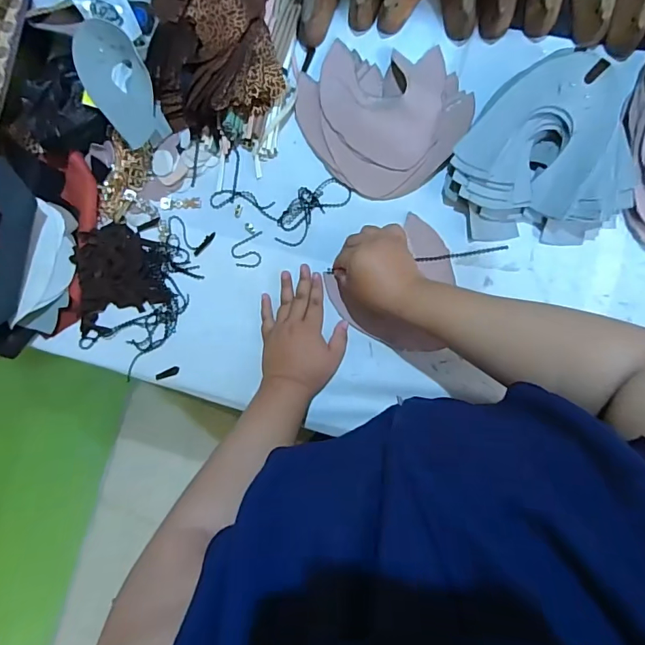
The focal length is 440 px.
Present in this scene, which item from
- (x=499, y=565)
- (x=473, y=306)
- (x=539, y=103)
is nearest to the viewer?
(x=499, y=565)

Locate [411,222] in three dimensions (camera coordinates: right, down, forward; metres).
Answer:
(0.116, -0.136, 0.595)

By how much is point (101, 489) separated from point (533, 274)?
1.433 m

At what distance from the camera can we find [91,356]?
2.081ft

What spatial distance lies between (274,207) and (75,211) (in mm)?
299

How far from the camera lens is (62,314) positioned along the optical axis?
0.622 m

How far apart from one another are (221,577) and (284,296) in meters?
0.379

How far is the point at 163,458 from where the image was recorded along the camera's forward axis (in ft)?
4.920

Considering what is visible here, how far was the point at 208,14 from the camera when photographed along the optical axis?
541mm

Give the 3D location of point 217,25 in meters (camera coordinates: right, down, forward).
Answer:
(-0.139, -0.391, 0.542)

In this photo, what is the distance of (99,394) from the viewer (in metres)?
1.355

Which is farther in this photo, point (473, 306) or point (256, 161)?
point (256, 161)

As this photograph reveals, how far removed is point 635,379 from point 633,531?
0.567ft

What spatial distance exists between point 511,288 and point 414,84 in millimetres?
304

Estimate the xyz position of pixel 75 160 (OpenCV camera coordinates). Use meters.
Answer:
(-0.358, -0.234, 0.593)

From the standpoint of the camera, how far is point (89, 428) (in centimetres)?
135.3

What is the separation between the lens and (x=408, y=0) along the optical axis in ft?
1.895

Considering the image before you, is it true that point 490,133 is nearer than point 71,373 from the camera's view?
Yes

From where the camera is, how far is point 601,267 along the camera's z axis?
0.584m

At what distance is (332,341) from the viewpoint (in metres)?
0.591

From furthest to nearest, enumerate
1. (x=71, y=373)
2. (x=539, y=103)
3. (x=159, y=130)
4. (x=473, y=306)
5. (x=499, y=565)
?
(x=71, y=373), (x=159, y=130), (x=539, y=103), (x=473, y=306), (x=499, y=565)

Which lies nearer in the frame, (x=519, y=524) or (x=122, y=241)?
(x=519, y=524)

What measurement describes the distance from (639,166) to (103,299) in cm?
71.6
